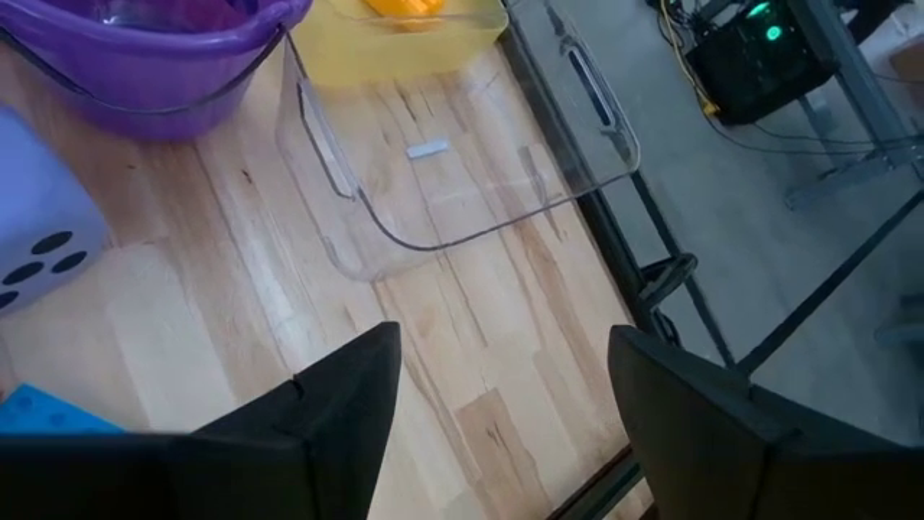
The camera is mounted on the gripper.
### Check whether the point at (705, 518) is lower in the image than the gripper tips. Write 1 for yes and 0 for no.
1

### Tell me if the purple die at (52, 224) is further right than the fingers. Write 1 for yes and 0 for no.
0

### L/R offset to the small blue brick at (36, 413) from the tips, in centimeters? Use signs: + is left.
22.1

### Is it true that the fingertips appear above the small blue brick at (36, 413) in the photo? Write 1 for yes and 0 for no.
1

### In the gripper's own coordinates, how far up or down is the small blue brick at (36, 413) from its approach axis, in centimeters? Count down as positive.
9.6

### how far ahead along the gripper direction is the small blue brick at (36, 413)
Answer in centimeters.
9.4

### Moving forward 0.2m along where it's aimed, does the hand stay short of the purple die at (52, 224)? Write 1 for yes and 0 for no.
0

